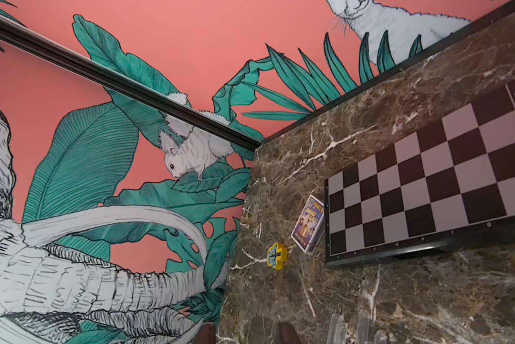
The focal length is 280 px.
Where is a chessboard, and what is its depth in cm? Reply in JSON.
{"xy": [472, 182], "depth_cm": 29.0}
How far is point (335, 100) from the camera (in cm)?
62.8
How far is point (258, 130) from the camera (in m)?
0.858
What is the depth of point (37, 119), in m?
0.684
